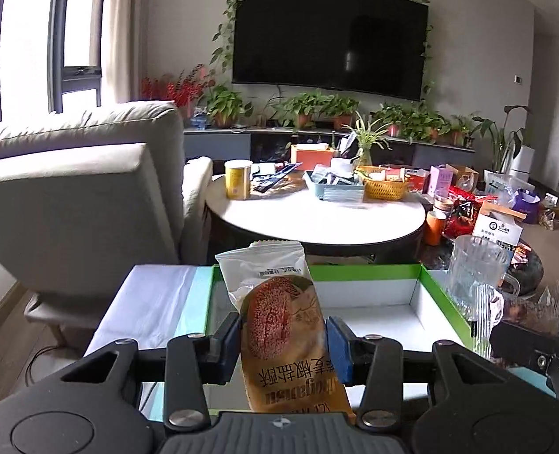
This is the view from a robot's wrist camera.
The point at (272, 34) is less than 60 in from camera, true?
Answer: No
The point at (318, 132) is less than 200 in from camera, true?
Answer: Yes
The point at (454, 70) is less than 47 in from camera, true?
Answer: No
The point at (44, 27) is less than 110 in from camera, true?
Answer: Yes
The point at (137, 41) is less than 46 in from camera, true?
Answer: No
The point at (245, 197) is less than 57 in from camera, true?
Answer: Yes
